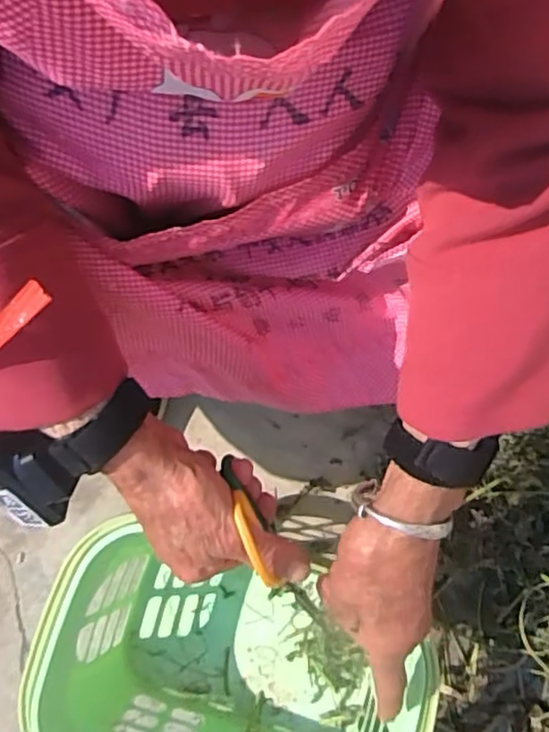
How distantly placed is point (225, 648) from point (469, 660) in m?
0.224

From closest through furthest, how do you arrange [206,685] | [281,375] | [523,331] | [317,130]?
[523,331] → [317,130] → [281,375] → [206,685]

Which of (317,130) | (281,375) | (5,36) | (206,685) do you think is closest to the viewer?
(5,36)

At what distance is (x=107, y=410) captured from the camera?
357 mm

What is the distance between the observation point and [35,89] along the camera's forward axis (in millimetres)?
319

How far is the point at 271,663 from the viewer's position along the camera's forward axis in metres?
0.623

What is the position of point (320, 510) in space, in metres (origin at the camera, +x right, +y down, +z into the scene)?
(0.048, 0.140, 0.651)

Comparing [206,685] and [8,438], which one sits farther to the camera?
[206,685]

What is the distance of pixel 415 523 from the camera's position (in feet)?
1.247

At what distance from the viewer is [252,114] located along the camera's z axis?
325 mm

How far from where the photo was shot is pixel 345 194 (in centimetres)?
36.9

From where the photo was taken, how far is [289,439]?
0.658 m

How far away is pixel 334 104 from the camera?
0.328 meters

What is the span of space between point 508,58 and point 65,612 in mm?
475

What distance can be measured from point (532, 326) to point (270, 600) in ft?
1.373

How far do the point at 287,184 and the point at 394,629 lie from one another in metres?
0.270

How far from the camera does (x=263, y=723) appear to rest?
0.619m

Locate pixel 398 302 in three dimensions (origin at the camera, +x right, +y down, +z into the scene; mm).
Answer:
(102, -53, 511)

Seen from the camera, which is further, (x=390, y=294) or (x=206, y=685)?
(x=206, y=685)

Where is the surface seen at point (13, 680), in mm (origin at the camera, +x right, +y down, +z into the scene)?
(-243, 292, 666)

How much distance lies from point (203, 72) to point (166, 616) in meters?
0.543

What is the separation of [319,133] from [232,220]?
2.78 inches

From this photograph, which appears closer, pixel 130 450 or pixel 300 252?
pixel 130 450
